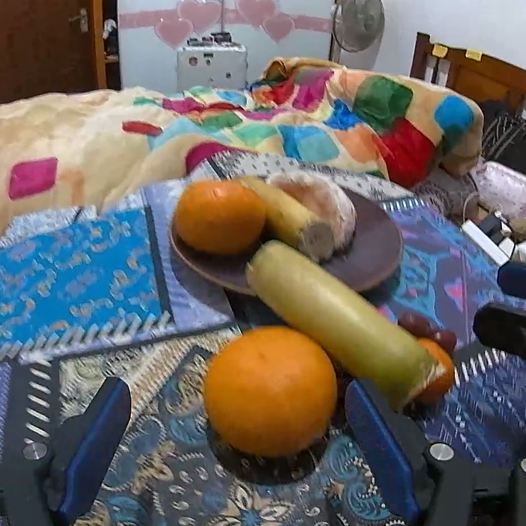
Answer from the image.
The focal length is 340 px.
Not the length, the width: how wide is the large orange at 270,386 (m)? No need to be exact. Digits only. 0.06
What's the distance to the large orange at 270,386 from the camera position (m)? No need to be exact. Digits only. 0.14
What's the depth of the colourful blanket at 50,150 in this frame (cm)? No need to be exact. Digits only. 51
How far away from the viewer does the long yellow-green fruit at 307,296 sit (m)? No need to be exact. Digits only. 0.17
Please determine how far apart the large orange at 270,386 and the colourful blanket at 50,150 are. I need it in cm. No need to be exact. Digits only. 59
